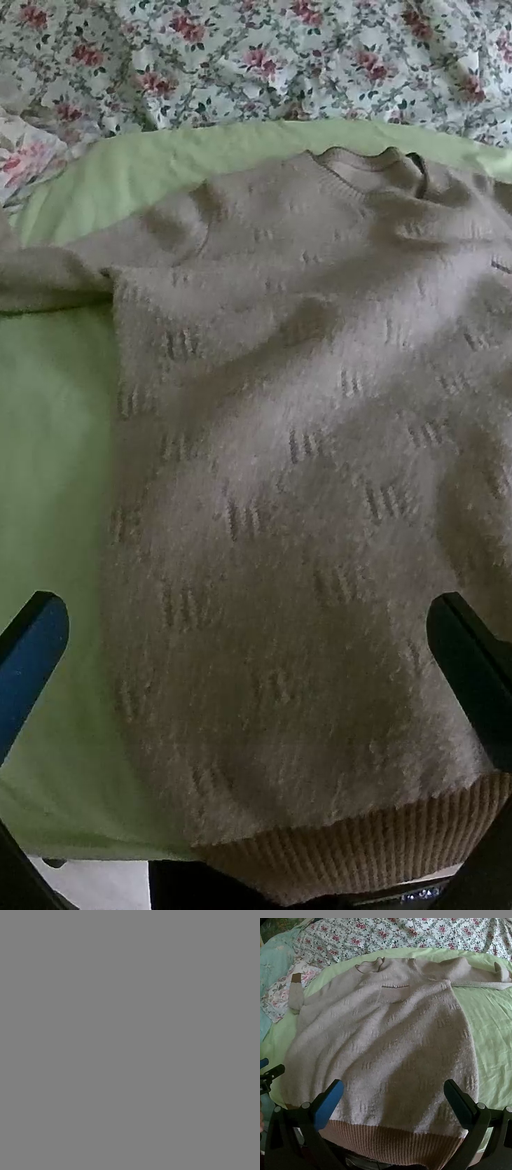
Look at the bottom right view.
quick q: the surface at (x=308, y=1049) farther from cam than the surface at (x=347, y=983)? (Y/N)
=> N.
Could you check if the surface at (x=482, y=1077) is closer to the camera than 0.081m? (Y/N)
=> N.
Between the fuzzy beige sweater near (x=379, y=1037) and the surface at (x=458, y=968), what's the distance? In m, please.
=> 0.314m.
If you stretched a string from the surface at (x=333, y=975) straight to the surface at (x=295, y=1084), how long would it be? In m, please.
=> 0.487m.
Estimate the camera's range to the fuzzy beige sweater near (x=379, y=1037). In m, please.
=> 0.233m.
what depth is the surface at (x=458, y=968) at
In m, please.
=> 0.254m.
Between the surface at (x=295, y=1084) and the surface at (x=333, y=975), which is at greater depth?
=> The surface at (x=333, y=975).
